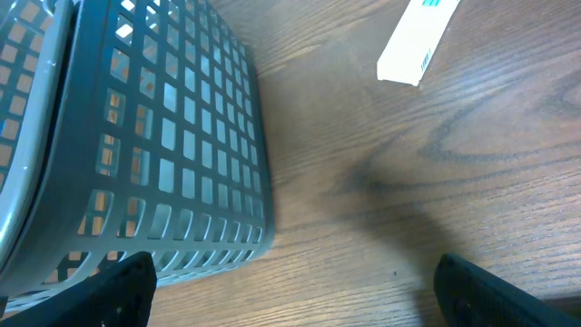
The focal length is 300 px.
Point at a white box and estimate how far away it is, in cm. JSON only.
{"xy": [406, 55], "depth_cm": 34.2}
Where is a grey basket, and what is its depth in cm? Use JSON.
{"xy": [140, 177], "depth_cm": 19.8}
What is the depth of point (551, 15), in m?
0.30
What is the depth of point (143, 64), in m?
0.23
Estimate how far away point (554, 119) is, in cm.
26.9
